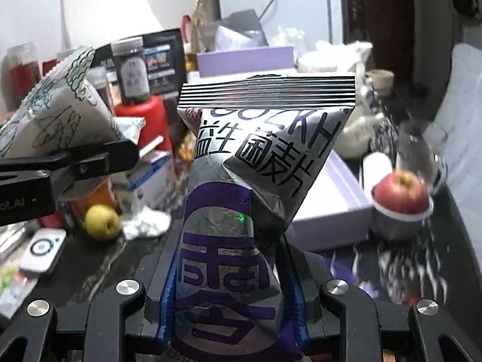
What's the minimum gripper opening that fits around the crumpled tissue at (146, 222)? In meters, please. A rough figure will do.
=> Looks like 0.05 meters.
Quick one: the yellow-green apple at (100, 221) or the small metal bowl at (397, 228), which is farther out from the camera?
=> That's the yellow-green apple.
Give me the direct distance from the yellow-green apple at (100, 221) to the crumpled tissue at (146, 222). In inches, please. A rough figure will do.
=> Looks like 3 inches.
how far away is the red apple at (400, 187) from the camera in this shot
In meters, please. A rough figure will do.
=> Roughly 0.35 meters from the viewpoint.
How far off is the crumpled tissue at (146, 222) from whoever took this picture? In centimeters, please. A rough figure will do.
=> Its depth is about 44 centimeters.
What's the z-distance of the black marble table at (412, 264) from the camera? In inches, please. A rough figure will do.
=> That's 13 inches.
